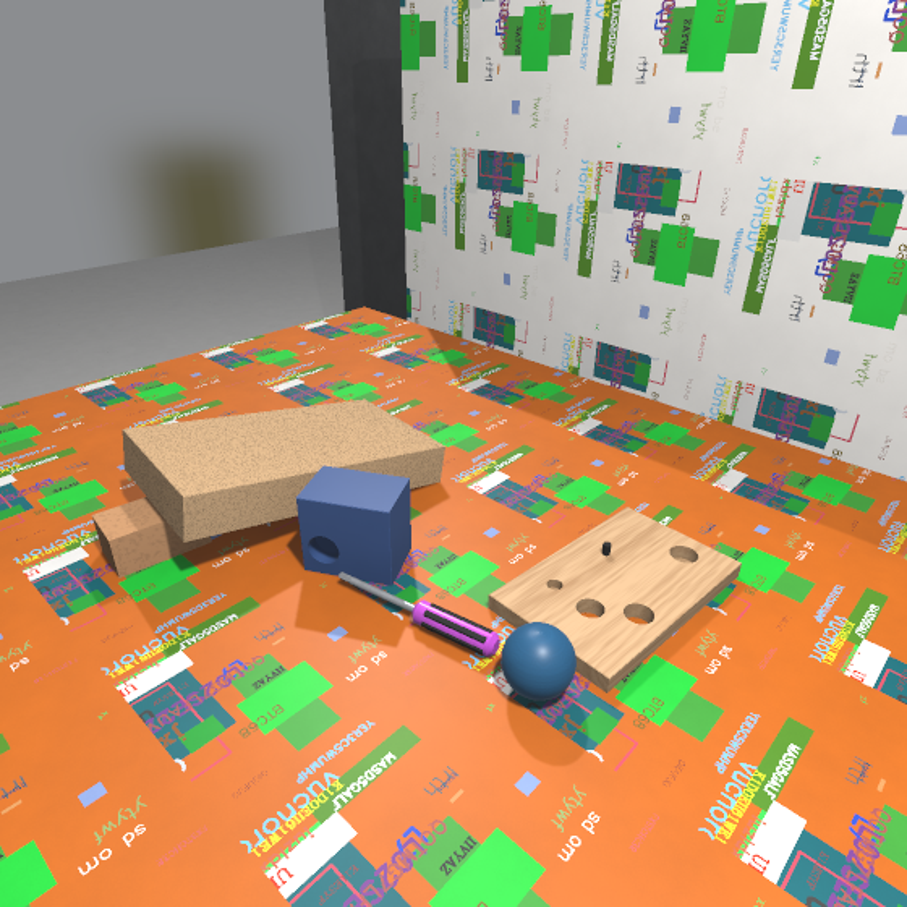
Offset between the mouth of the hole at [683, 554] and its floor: 11 mm
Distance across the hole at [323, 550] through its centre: 23 mm
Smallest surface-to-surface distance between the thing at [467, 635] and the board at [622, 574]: 21 mm
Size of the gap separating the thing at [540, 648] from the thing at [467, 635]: 12 mm
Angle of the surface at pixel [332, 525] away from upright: 0°
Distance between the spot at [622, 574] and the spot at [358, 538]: 184 mm
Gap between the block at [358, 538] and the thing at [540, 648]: 106 mm
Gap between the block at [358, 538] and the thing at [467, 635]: 5 mm
